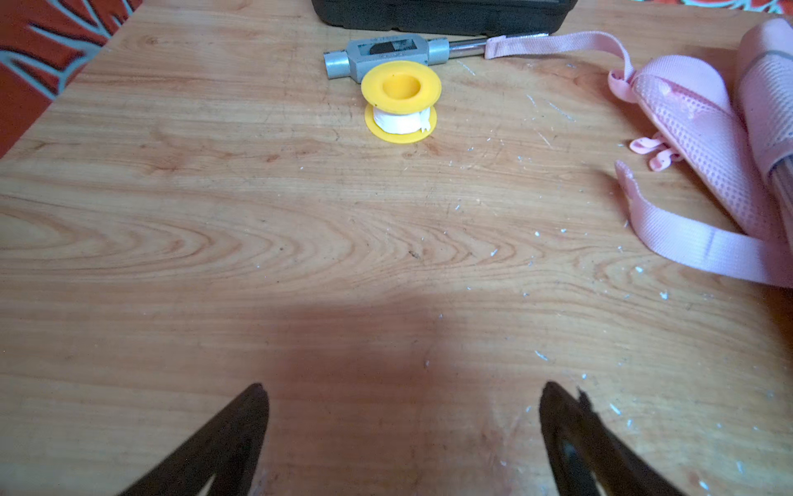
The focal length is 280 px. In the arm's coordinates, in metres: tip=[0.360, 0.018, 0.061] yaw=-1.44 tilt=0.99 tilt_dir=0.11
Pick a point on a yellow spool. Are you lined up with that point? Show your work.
Yellow spool: at (400, 101)
Where the gripper would land if lowered straight down: (397, 403)
Error right in the image ≈ 0.002 m
Error up in the image ≈ 0.172 m
Image right, in the arm's axes = (cos(yaw), sin(yaw)) = (cos(-1.44), sin(-1.44)) = (0.130, -0.991)
Image up, in the arm's axes = (-sin(yaw), cos(yaw)) = (0.991, 0.130)
Move = error right · image right + error up · image up = 0.002 · (0.130, -0.991) + 0.172 · (0.991, 0.130) = (0.171, 0.020) m
Goal = tip + move = (0.360, 0.018) + (0.171, 0.020) = (0.531, 0.038) m
Distance to move = √(0.171² + 0.020²) = 0.172 m
Lined up (within 0.02 m)? 0.172 ≥ 0.02, so no
